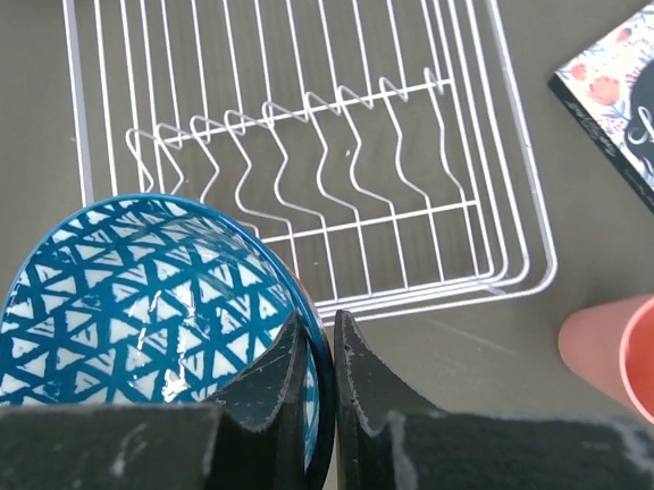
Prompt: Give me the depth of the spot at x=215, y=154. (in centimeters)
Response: 42.8 centimeters.

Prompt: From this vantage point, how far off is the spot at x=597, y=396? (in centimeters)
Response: 36.4 centimeters.

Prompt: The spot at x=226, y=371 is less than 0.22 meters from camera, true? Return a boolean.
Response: True

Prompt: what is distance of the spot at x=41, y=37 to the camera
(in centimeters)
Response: 46.7 centimeters.

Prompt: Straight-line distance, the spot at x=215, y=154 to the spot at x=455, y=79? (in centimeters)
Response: 23.6 centimeters.

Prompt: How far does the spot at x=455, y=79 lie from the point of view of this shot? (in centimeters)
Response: 41.2 centimeters.

